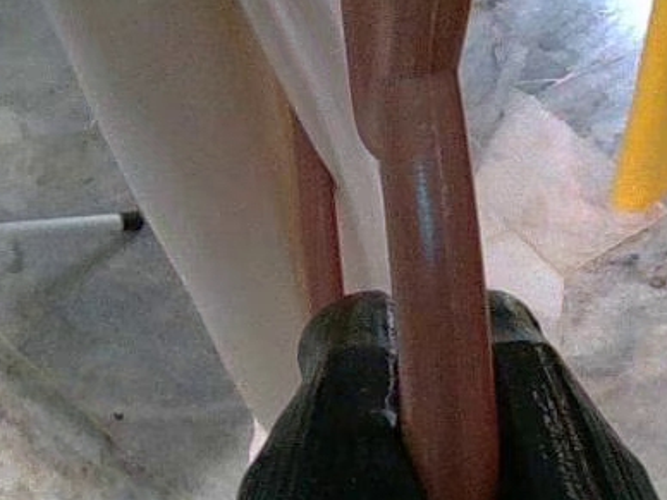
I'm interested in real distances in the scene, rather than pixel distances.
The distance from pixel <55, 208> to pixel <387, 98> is 108.3 cm.
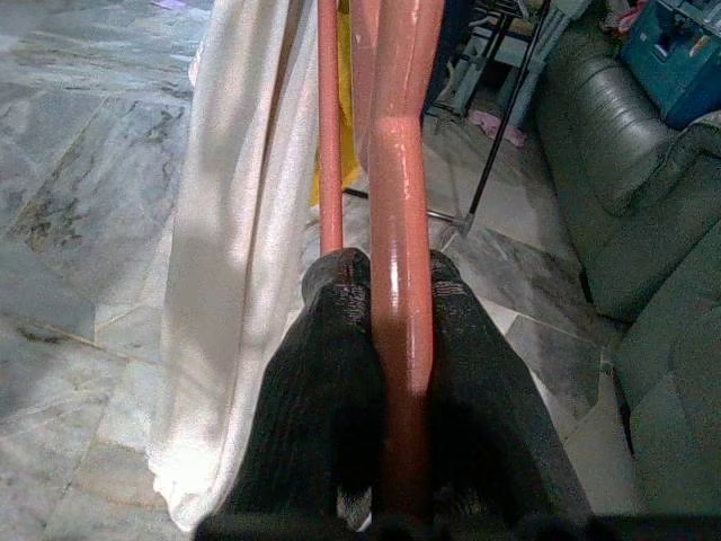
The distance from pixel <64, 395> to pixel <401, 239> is 91.3 cm.
